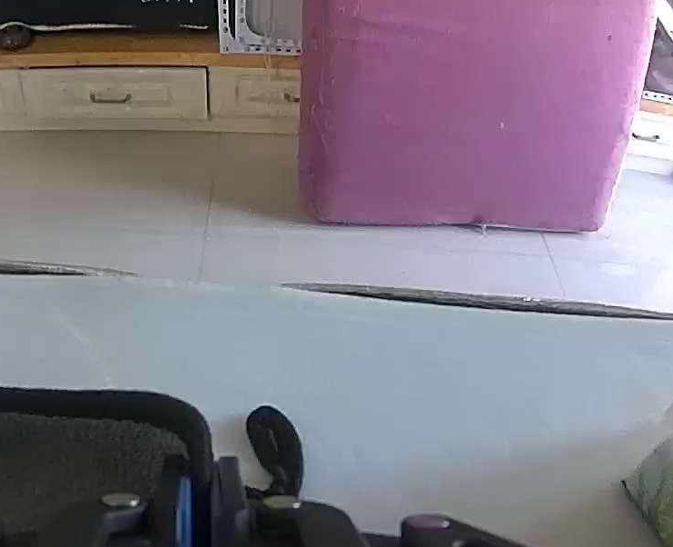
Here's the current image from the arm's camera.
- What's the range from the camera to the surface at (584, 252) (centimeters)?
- approx. 157.2 cm
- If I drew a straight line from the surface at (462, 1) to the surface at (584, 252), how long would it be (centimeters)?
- approx. 67.5 cm
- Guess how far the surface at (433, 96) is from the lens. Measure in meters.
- approx. 1.344 m
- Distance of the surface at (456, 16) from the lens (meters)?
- approx. 1.250 m
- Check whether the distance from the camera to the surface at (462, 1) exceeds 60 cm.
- yes
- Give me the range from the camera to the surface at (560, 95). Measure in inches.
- approx. 53.9 in
